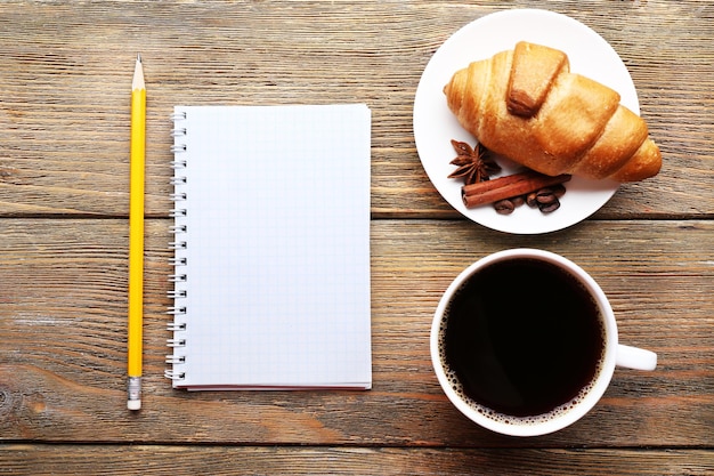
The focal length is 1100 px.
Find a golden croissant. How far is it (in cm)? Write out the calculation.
Pixel: (551, 115)
Edge pixels: (453, 77), (660, 163)
Size in pixels = √((660 - 453)² + (163 - 77)²) = 224 px
Real size ≈ 11.4 cm
Distance from the camera = focal length · real size / size in pixels = 1100 · 11.4 / 224 = 56.0 cm
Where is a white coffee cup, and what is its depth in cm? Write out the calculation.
Pixel: (587, 393)
Edge pixels: (432, 352), (656, 354)
Size in pixels = √((656 - 432)² + (354 - 352)²) = 224 px
Real size ≈ 11.1 cm
Distance from the camera = focal length · real size / size in pixels = 1100 · 11.1 / 224 = 54.5 cm
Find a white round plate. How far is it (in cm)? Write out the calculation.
Pixel: (448, 128)
Edge pixels: (483, 224), (540, 11)
Size in pixels = √((540 - 483)² + (224 - 11)²) = 220 px
Real size ≈ 11.6 cm
Distance from the camera = focal length · real size / size in pixels = 1100 · 11.6 / 220 = 58.0 cm
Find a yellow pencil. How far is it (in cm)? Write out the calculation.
Pixel: (137, 241)
Edge pixels: (134, 409), (137, 56)
Size in pixels = √((137 - 134)² + (409 - 56)²) = 353 px
Real size ≈ 19.1 cm
Distance from the camera = focal length · real size / size in pixels = 1100 · 19.1 / 353 = 59.5 cm
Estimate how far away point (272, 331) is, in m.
0.596
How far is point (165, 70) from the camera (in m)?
0.605
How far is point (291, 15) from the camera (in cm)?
60.5
